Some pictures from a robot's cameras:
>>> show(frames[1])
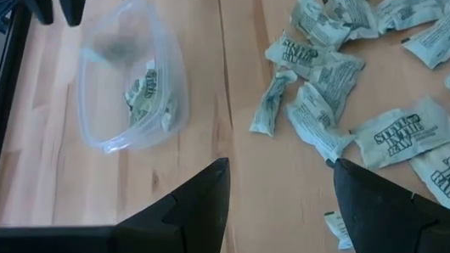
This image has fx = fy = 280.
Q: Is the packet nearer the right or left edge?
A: Right
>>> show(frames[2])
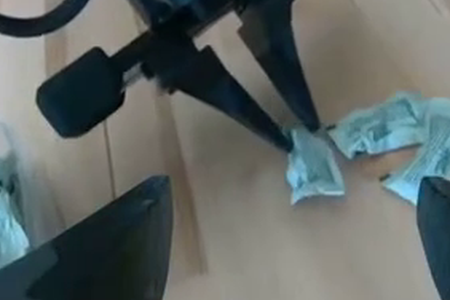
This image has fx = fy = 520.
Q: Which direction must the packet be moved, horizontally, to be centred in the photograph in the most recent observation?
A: Left
